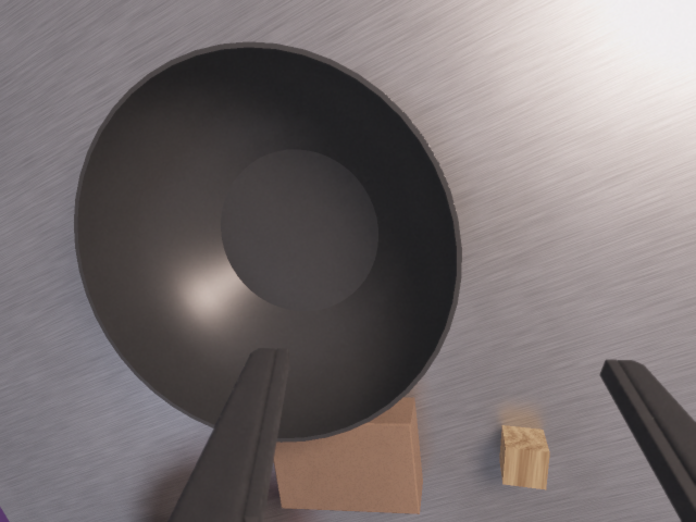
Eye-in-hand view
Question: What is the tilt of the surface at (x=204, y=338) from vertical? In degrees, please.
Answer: 40 deg

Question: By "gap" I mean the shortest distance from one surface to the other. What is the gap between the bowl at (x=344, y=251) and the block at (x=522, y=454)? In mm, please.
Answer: 76 mm

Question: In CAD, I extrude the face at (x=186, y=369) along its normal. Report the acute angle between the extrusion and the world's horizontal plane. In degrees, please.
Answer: 18 deg

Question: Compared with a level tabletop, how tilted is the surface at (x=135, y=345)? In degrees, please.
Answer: 83 deg

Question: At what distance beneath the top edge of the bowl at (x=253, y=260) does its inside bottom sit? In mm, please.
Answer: 65 mm

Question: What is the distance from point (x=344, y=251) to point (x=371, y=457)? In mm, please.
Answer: 114 mm

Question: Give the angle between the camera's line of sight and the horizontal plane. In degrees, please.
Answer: 72 deg

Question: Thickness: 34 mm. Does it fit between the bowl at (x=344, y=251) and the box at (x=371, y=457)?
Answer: no

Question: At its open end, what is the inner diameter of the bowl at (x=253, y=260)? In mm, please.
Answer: 176 mm

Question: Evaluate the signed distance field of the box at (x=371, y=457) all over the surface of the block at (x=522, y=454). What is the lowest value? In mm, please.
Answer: 45 mm

